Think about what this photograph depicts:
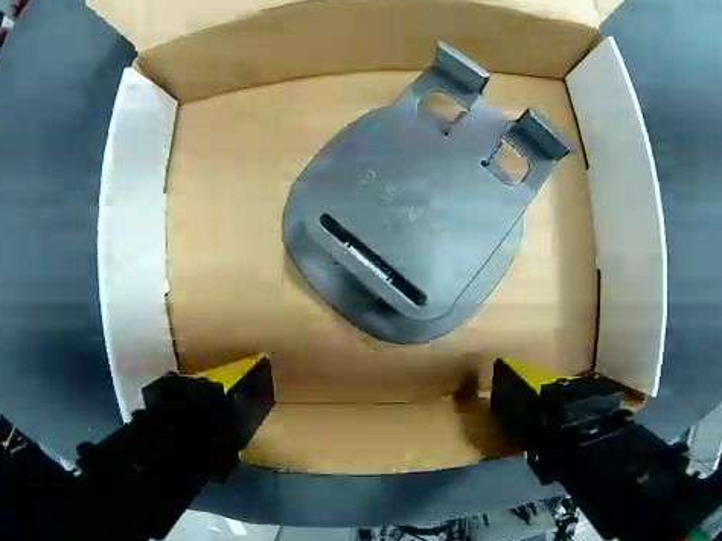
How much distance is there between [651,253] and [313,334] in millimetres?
124

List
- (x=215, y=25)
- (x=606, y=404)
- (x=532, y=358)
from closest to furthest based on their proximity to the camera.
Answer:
(x=606, y=404)
(x=215, y=25)
(x=532, y=358)

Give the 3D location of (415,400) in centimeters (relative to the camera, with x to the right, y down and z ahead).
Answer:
(2.0, 4.9, 11.4)

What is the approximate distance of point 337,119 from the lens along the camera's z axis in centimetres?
11.4

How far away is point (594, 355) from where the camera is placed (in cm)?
10.8

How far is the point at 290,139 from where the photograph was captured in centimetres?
11.5

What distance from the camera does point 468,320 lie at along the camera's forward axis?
4.35 inches

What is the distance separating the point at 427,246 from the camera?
95mm

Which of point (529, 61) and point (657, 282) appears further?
point (529, 61)

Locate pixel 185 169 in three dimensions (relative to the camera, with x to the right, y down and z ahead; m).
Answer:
(-0.077, -0.042, 0.120)

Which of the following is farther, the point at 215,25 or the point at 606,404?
the point at 215,25

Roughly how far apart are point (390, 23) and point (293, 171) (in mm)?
66

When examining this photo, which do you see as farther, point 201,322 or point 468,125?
point 201,322

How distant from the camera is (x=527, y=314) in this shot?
110 millimetres

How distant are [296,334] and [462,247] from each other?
0.07 meters

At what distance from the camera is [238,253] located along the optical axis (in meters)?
0.12

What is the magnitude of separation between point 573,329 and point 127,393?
0.18 metres

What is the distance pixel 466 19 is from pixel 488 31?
1.0 cm

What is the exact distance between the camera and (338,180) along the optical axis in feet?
0.32

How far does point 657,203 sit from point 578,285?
0.160 feet

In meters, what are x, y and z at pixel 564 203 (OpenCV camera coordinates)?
(0.081, -0.026, 0.108)

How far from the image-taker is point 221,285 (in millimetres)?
119

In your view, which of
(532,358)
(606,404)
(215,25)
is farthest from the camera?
(532,358)
